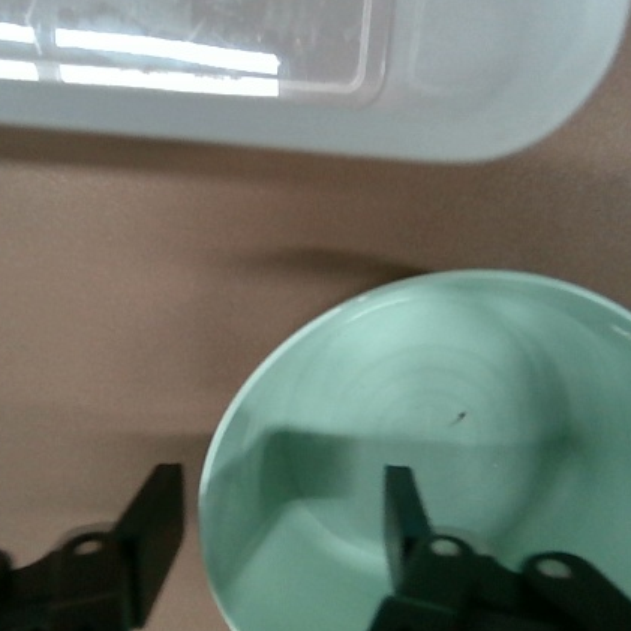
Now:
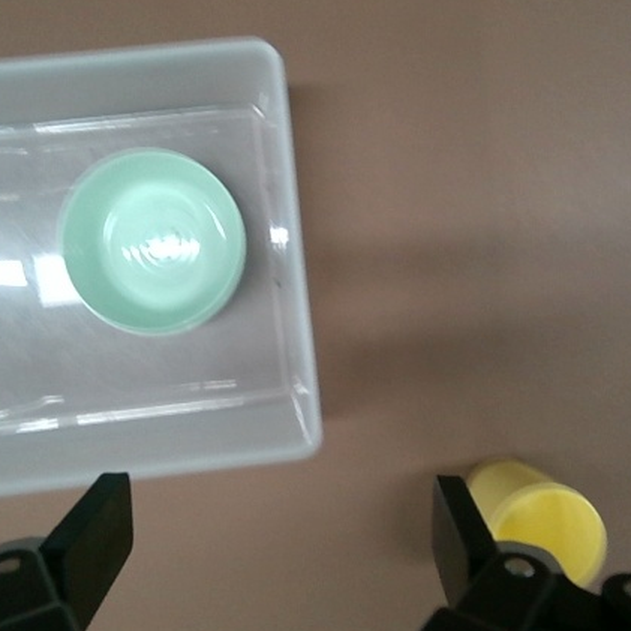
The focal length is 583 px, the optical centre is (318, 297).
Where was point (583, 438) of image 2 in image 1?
out of view
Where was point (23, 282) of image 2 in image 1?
out of view
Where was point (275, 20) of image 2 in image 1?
out of view
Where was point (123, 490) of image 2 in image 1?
on the gripper
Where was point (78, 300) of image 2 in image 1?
out of view
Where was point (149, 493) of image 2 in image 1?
out of view
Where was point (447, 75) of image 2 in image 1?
out of view
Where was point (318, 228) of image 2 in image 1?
out of view
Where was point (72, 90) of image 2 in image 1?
out of view
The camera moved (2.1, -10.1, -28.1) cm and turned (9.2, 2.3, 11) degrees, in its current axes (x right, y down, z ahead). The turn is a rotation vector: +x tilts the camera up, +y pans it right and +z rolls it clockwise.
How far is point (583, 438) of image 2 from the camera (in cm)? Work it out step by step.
In image 1: out of view, so can't triangulate
Depth by eye: about 45.9 cm
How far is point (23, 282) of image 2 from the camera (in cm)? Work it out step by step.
In image 1: out of view, so can't triangulate
Depth by eye: about 41.8 cm
